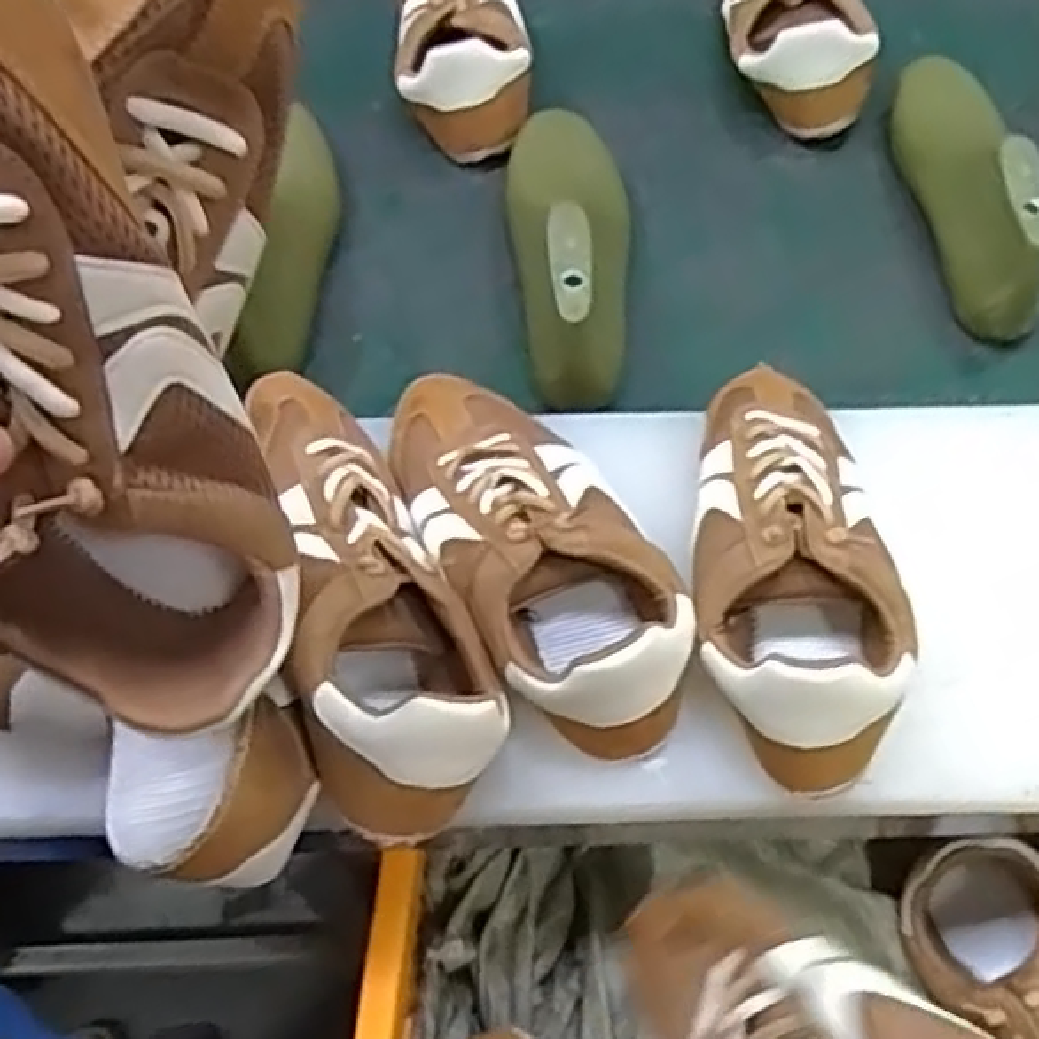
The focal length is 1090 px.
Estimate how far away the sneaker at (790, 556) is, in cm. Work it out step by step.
Edge pixels: (709, 403), (865, 772)
Actual span parallel to the image plane ≈ 20.6 cm
Span in pixels = √((865 - 709)² + (772 - 403)²) = 401 px
Distance = focal length × actual span / span in pixels = 1090 × 20.6 / 401 = 56.0 cm
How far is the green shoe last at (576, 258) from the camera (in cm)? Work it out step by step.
Edge pixels: (568, 110), (568, 410)
Actual span parallel to the image plane ≈ 20.3 cm
Span in pixels = 410 - 110 = 300 px
Distance = focal length × actual span / span in pixels = 1090 × 20.3 / 300 = 73.8 cm
